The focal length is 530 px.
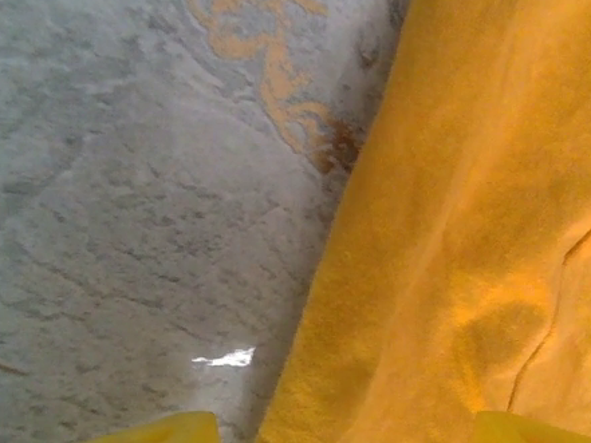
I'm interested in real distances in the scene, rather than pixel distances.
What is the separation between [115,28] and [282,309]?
5.6cm

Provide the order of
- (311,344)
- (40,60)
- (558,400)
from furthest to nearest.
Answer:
(558,400)
(311,344)
(40,60)

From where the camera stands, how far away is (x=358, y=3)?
9.3 cm

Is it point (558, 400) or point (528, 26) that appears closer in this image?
point (528, 26)

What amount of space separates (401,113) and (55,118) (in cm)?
5.6

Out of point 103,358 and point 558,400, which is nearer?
point 103,358

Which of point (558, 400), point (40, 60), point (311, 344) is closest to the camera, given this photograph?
point (40, 60)

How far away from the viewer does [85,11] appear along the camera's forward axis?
80 millimetres

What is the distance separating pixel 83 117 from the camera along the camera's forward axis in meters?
0.083

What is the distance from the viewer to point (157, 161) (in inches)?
3.48

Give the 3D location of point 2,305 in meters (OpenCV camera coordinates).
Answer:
(-0.046, 0.013, 0.085)

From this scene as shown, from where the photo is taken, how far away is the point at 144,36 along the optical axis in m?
0.083

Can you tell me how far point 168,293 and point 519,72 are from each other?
0.260ft

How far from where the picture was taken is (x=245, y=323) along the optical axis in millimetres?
101

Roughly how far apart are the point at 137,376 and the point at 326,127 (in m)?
0.057

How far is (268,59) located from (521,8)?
0.159ft

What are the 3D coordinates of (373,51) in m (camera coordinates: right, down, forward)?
(0.014, -0.031, 0.096)

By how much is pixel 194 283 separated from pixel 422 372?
0.185 feet

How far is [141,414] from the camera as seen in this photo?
9.8cm

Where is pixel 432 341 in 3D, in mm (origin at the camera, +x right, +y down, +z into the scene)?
(31, 27, 115)

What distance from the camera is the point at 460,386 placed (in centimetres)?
12.2

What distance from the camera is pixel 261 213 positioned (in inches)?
3.82

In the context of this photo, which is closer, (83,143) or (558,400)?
(83,143)
